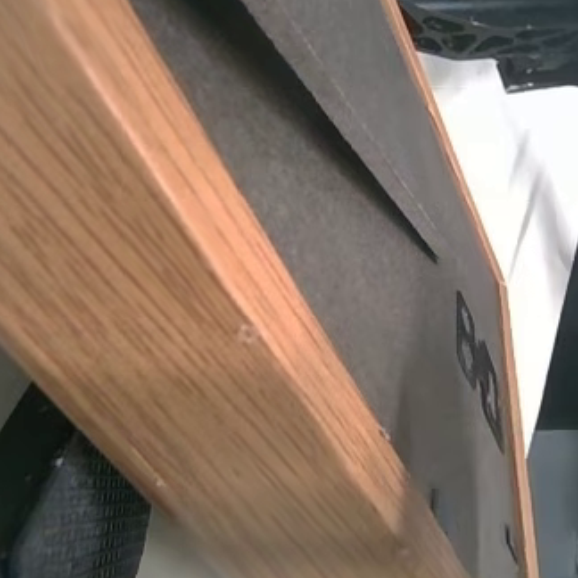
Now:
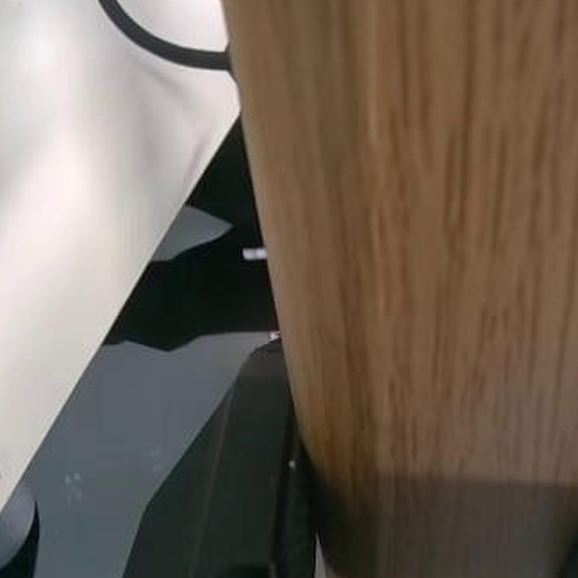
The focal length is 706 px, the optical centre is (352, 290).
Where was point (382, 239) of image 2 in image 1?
moved
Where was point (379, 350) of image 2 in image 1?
moved
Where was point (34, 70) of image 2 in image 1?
[476, 148]
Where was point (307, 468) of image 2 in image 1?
on the gripper
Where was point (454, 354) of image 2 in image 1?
moved
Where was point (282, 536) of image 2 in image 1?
on the gripper
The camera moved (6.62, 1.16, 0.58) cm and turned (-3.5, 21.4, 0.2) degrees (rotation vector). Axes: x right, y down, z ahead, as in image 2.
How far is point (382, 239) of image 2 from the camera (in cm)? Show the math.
In image 1: it moved, so can't triangulate
Estimated depth ≈ 4.8 cm
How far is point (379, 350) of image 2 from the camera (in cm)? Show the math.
In image 1: it moved, so can't triangulate
Estimated depth ≈ 5.3 cm
